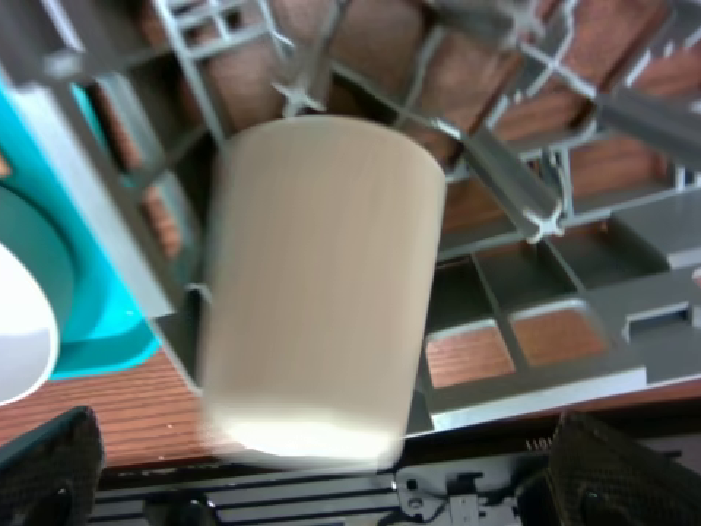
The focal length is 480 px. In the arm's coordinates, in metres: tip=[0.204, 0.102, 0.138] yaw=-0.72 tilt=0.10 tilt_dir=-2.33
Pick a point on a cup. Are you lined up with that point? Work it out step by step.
Cup: pixel (322, 278)
Spot straight below the gripper: (324, 352)
Gap right in the picture: about -0.001 m
Gap up in the picture: about 0.013 m
Picture right, in the arm's axes = (cos(yaw), sin(yaw)) = (cos(-0.72), sin(-0.72)) = (0.752, -0.659)
Picture up, in the arm's axes = (-sin(yaw), cos(yaw)) = (0.659, 0.752)
Move = gap right * picture right + gap up * picture up = -0.001 * (0.752, -0.659) + 0.013 * (0.659, 0.752) = (0.008, 0.010) m
Goal = tip + move = (0.204, 0.102) + (0.008, 0.010) = (0.212, 0.112) m
Distance to move = sqrt(0.008^2 + 0.010^2) = 0.013 m
Lined up (within 0.02 m)? 0.013 < 0.02, so yes
